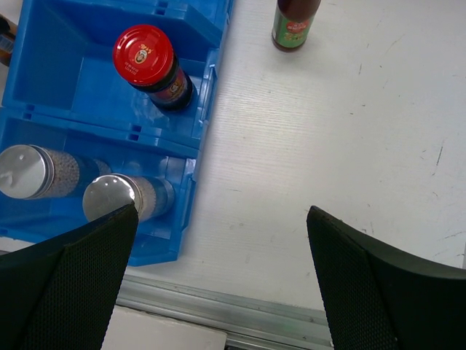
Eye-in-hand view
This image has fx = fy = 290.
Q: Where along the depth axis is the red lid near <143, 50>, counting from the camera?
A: Close to 0.305 m.
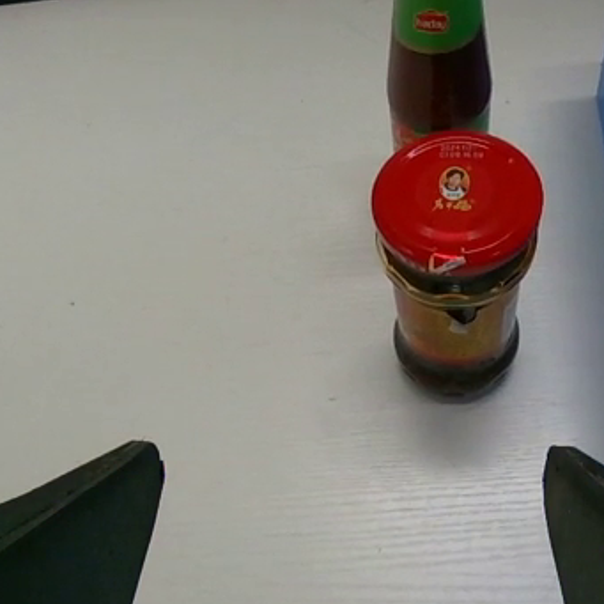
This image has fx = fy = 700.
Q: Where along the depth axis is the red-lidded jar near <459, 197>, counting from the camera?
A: Close to 0.264 m.
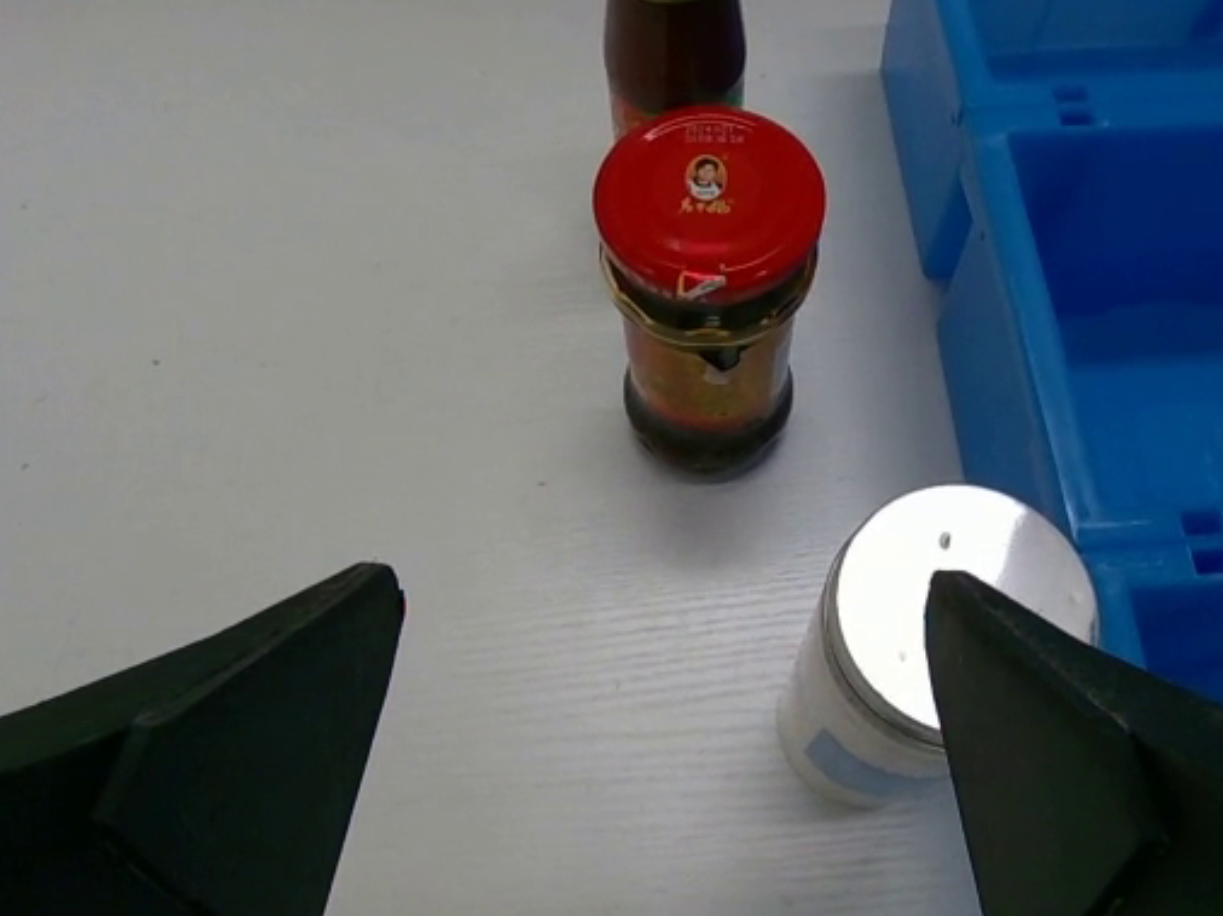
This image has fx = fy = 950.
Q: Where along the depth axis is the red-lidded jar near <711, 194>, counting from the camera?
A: Close to 0.265 m.
